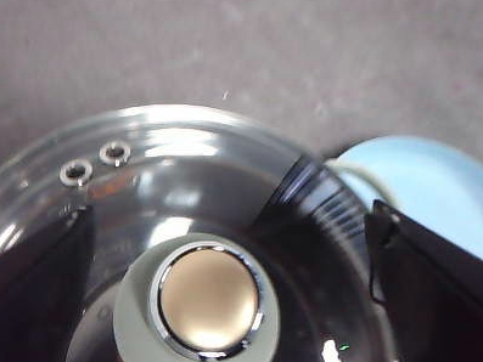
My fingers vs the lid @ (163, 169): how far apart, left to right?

4.0 centimetres left

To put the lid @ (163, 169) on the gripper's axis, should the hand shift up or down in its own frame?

down

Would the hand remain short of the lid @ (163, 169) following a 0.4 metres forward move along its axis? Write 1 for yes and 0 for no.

0

